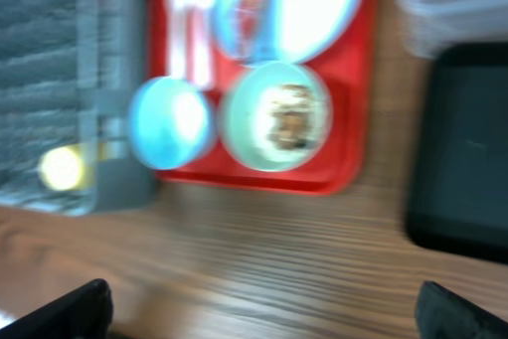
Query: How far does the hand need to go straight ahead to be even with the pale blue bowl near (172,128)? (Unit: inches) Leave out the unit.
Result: 15.0
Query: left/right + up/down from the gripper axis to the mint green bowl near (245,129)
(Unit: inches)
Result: 1.0 left, 1.5 down
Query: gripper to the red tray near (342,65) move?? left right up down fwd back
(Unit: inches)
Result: 3.4 right, 1.5 up, 12.2 forward
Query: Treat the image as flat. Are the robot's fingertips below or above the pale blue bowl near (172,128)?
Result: below
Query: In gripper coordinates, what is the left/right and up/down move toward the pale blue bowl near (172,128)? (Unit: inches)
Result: 5.3 left, 2.3 down
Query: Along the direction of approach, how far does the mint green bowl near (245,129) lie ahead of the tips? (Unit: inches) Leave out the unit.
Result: 12.3
